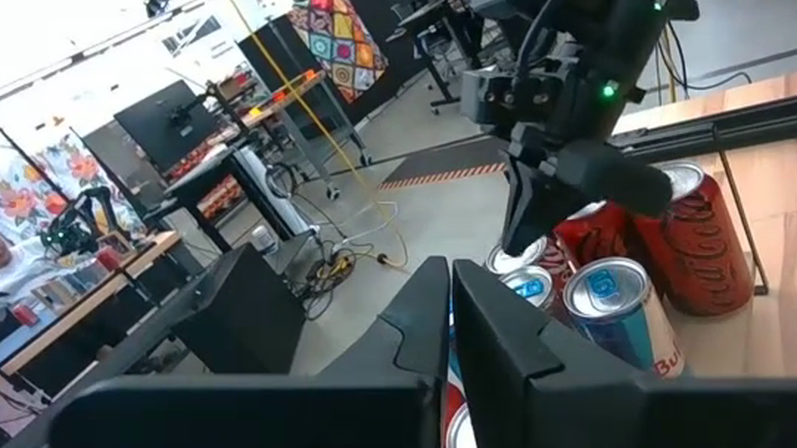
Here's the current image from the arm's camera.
Q1. Determine whether the silver lid at x=610, y=286 is narrower than 10cm.
A1. yes

Q2. What's the length of the vector from the silver lid at x=610, y=286 to the can at x=691, y=240?
A2. around 10.7cm

